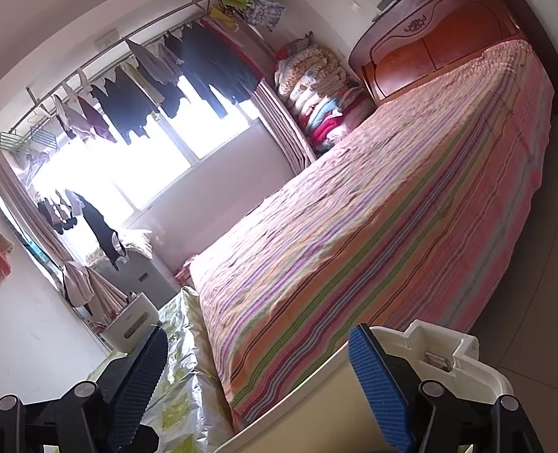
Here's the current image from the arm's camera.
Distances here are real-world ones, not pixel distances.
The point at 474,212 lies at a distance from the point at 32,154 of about 109 inches.
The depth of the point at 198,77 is 94 inches.
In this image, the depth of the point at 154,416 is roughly 14 inches.
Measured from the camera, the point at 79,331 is 55 inches away.
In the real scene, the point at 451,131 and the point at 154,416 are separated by 34 inches, point to point.
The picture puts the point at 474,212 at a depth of 21 inches.
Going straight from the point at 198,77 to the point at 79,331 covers 90 inches.
